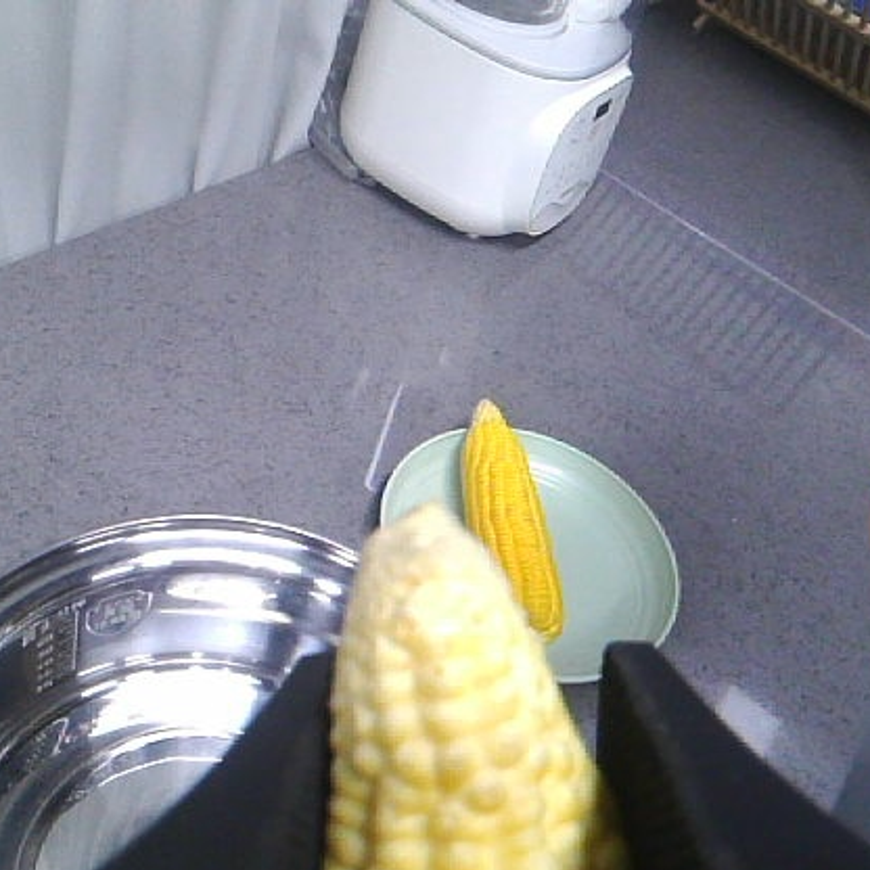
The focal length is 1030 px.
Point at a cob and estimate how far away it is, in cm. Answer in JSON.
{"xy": [475, 858], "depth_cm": 8.3}
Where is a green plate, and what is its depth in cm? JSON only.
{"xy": [613, 553], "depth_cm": 67.2}
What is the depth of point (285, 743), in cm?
9.0
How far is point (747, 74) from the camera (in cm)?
134.7
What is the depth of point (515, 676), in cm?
9.5
